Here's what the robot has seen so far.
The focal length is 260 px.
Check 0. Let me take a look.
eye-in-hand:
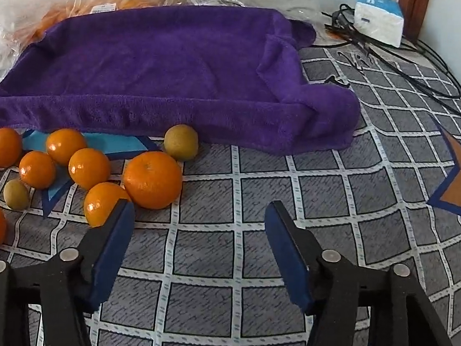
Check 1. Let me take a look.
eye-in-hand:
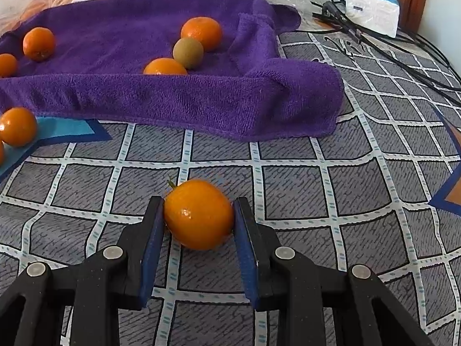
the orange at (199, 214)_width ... 3.1 cm
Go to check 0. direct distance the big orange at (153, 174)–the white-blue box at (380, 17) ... 41.0 cm
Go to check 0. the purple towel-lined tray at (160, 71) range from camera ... 27.0 cm
